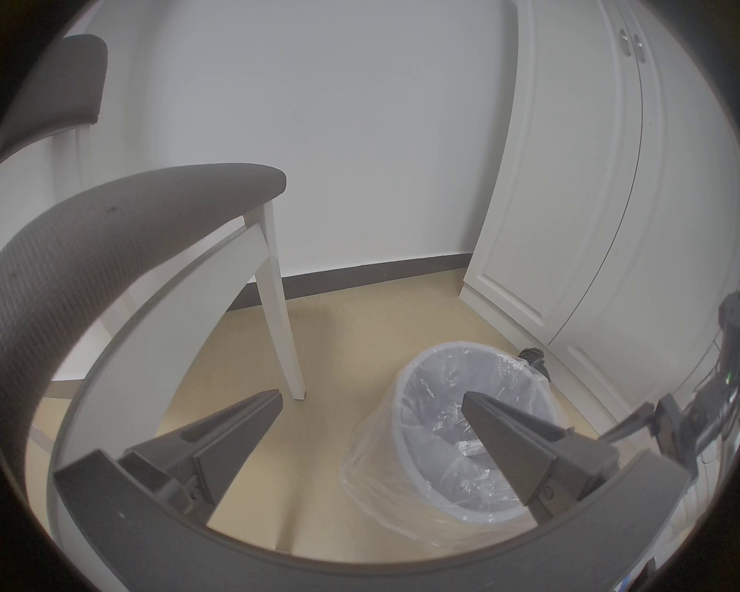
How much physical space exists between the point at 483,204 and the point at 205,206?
109.4 cm

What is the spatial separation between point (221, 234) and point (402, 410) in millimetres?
602

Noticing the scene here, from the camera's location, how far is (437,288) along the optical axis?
0.862 metres

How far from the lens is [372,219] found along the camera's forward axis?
2.169ft

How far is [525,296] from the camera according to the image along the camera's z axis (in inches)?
20.97

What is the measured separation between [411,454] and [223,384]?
469mm

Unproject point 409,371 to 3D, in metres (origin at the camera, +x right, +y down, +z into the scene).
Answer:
(0.048, 0.091, 0.230)

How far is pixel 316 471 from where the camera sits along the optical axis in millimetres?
289

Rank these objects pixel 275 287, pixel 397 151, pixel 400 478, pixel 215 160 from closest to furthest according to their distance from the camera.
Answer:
pixel 400 478 → pixel 275 287 → pixel 215 160 → pixel 397 151

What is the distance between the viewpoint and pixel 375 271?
0.798 meters

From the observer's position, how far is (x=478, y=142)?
24.85 inches

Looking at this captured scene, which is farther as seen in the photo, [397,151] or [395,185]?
[395,185]

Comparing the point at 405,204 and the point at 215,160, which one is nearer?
the point at 215,160

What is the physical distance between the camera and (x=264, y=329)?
560 mm

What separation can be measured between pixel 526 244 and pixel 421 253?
1.436ft

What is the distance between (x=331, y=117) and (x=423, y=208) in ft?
1.511

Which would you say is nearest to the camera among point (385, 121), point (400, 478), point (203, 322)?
point (203, 322)

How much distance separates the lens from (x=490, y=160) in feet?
2.326

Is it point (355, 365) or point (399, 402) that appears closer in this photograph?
point (399, 402)

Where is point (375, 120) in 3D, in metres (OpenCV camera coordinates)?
(0.017, -0.517, 0.464)

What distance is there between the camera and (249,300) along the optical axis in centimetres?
60.9

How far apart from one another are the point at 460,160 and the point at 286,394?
982mm

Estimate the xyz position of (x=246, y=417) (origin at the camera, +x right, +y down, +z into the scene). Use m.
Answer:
(-0.049, 0.049, 0.064)
